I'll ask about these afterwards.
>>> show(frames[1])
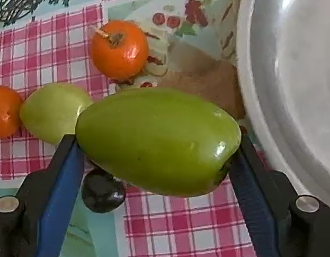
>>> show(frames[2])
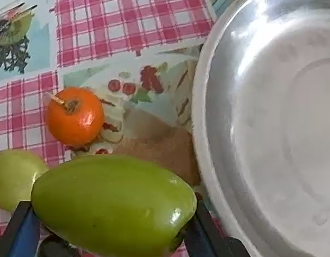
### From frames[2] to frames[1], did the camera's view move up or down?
Down.

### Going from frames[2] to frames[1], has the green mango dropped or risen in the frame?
Risen.

